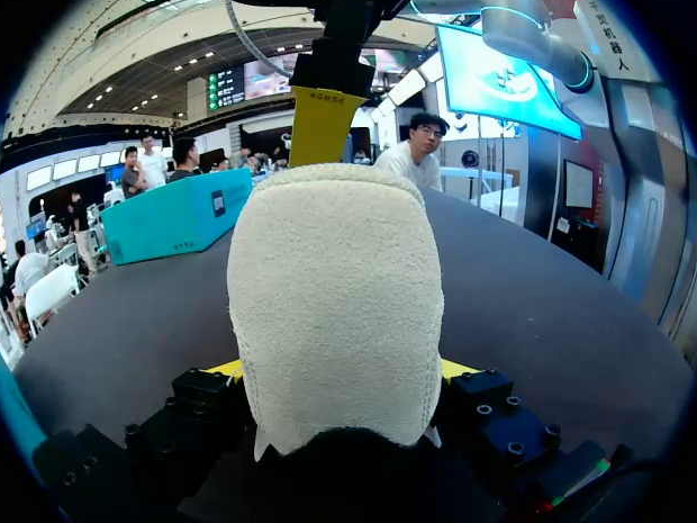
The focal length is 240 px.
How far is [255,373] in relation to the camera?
5.5 cm

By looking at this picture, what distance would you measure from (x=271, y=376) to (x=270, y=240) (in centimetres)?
3.4

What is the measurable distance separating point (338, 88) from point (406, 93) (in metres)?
6.363

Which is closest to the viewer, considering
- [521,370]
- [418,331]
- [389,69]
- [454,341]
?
[418,331]

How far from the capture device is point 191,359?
5.78 inches

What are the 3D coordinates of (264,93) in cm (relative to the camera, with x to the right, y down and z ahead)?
(-211.4, -432.2, 472.0)

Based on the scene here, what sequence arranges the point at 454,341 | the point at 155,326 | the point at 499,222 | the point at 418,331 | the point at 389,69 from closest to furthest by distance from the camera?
1. the point at 418,331
2. the point at 454,341
3. the point at 155,326
4. the point at 499,222
5. the point at 389,69

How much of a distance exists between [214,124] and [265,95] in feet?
5.835

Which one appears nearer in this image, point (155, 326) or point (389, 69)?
point (155, 326)

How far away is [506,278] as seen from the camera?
0.766ft

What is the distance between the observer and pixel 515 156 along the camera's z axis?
2.256m

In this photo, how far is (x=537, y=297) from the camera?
0.627 feet

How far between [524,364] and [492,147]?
382.5cm

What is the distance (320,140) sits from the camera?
0.286 ft

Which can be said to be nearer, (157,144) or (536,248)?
(536,248)

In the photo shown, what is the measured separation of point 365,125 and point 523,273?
21.540ft

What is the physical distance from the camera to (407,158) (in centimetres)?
122.4

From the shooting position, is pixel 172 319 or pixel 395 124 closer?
pixel 172 319

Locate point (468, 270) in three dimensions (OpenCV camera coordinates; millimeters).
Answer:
(142, 10, 257)

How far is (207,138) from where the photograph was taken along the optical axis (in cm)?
530.0

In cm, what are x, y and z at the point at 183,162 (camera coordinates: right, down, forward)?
(-122.1, -75.0, 135.0)

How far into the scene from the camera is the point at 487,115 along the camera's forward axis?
1.027 meters

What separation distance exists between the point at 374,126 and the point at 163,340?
648.0cm
